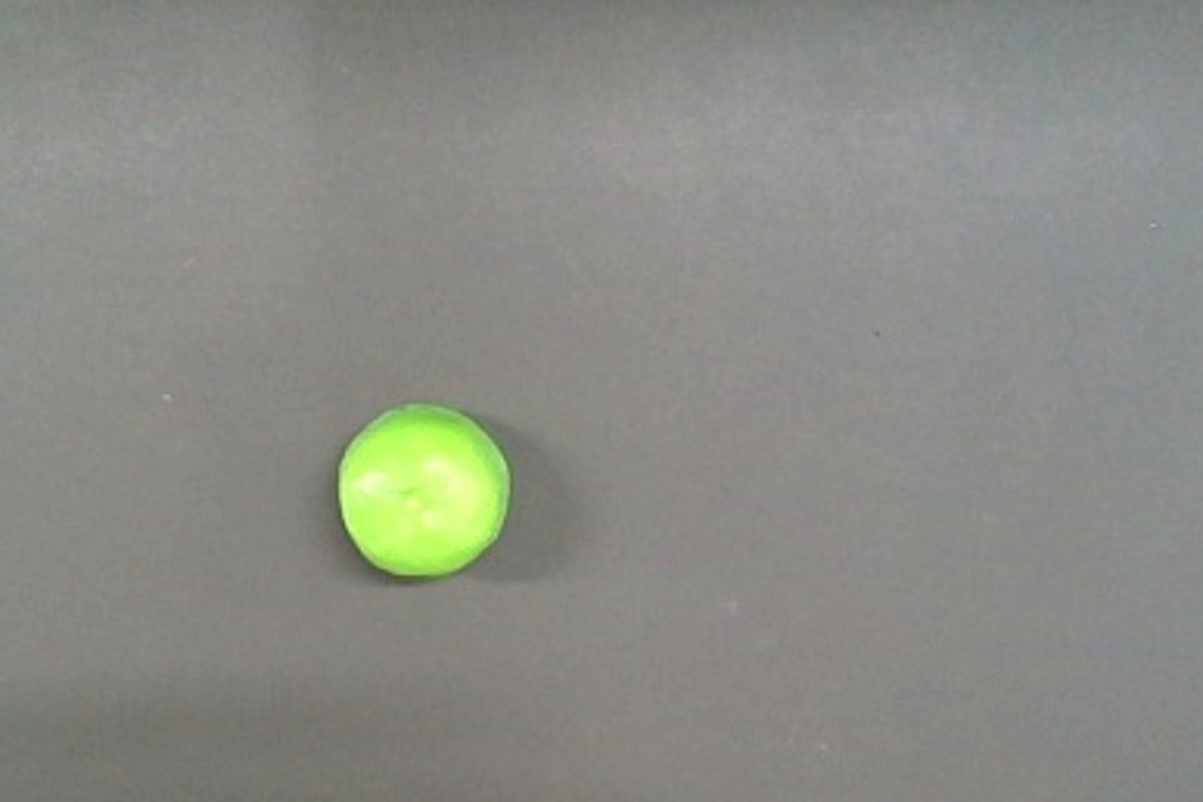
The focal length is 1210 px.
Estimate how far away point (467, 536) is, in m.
0.536
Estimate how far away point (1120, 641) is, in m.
0.596
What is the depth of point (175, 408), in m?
0.583
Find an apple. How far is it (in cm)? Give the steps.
Position in the image: (424, 492)
Opposite edges: (337, 492), (511, 492)
Span in the image = 511 - 337 = 174 px
True span: about 7.8 cm
Depth = focal length * true span / span in the image = 1210 * 7.8 / 174 = 54.2 cm
